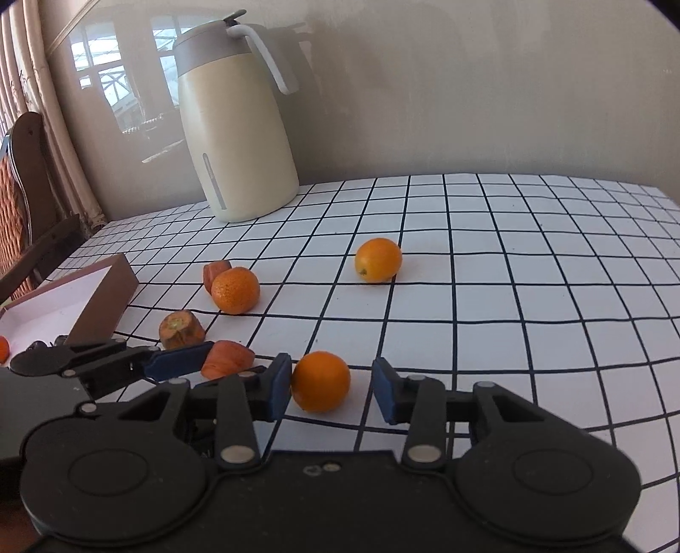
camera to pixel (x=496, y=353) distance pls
169 millimeters.
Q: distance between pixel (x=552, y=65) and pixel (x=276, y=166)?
408 millimeters.
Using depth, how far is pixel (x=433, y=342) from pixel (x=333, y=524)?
162 millimeters.
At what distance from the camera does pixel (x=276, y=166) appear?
377 millimeters.
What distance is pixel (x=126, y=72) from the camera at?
419 millimeters.
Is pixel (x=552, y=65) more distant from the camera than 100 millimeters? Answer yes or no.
Yes.
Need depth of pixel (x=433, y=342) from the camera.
189 millimeters.
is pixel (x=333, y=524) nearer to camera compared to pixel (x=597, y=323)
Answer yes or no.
Yes.
